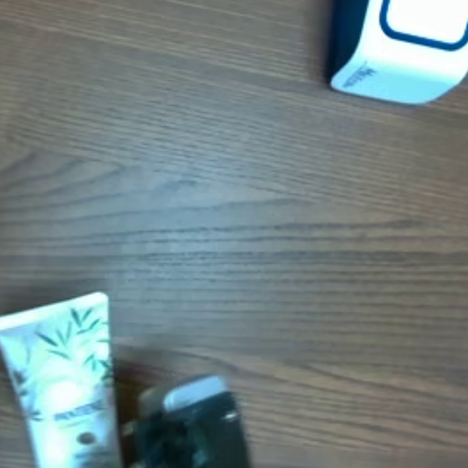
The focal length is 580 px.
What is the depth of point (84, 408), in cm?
35.6
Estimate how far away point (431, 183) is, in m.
0.465
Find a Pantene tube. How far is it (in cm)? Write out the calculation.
Location: (52, 339)
Edge pixels: (19, 398), (112, 390)
Span in the image = sqrt((112 - 19)**2 + (398 - 390)**2) = 93 px
Actual span ~ 5.7 cm
Distance from the camera = focal length * actual span / span in the image = 580 * 5.7 / 93 = 35.5 cm
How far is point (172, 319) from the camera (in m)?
0.409
